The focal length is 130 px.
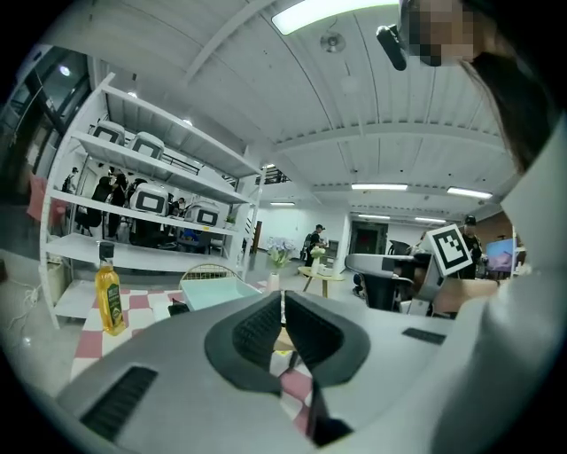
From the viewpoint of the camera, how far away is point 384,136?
1437 mm

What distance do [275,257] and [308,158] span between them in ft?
9.35

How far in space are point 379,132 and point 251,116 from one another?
79.25 inches

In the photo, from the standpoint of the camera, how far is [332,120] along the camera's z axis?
1660 millimetres

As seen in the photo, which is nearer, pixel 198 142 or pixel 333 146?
pixel 198 142

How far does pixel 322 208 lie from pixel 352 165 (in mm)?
2351

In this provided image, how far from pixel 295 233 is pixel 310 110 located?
4.13 meters

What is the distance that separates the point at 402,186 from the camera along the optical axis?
2.18m

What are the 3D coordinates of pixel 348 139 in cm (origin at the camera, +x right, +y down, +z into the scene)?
(103.1, -135.0, 174.9)

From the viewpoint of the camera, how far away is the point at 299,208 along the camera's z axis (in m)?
5.28

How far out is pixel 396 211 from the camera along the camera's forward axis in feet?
13.59

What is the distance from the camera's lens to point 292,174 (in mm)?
3268

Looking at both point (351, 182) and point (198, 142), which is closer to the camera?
point (198, 142)

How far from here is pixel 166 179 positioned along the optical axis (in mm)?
1131

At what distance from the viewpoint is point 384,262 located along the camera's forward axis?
14.4 cm

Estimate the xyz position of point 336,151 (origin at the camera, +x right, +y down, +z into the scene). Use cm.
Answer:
(106.4, -148.7, 234.3)

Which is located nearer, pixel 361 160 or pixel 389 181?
pixel 361 160
